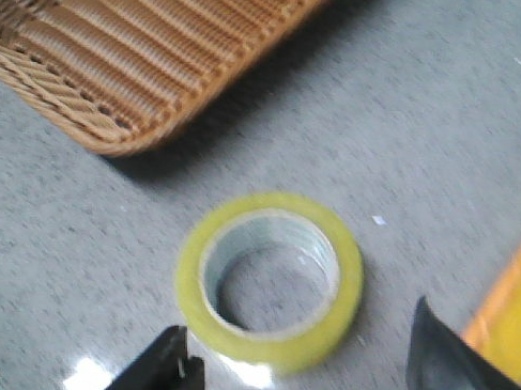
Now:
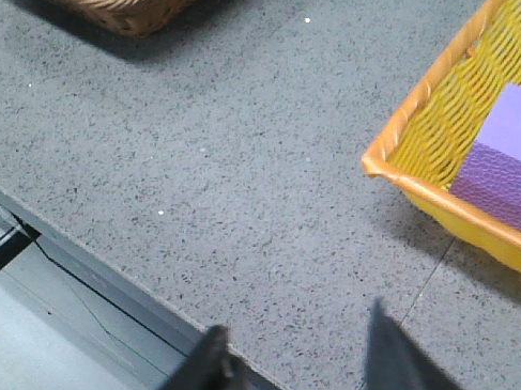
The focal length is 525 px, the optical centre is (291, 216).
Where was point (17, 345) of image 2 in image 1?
hidden
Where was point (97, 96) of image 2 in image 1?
[97, 234]
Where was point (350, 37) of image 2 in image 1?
[398, 167]
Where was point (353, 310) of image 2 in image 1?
out of view
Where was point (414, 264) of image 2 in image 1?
out of view
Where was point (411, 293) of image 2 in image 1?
out of view
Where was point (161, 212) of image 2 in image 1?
out of view
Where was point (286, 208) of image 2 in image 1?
out of view
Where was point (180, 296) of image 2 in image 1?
out of view
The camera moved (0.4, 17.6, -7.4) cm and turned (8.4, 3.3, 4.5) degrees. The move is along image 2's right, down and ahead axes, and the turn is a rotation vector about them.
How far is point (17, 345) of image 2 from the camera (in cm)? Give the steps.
Match in image 1: hidden, so can't triangulate
Estimated depth ~ 117.4 cm
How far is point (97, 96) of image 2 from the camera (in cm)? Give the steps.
Match in image 1: (97, 234)
Lens distortion: small
Corrected for the turn = (97, 234) rotated by (-8.4, -3.3, -4.5) degrees = (63, 330)
Disparity in y = 330 - 96 = 234 px
Pixels from centre = 330 - 216 = 114 px
Depth = (focal length * move down - pixels from centre * move ahead) / disparity = (525 * 17.6 - 114 * (-7.4)) / 234 = (9240 - (-843.6)) / 234 = 10083.6 / 234 = 43.1 cm
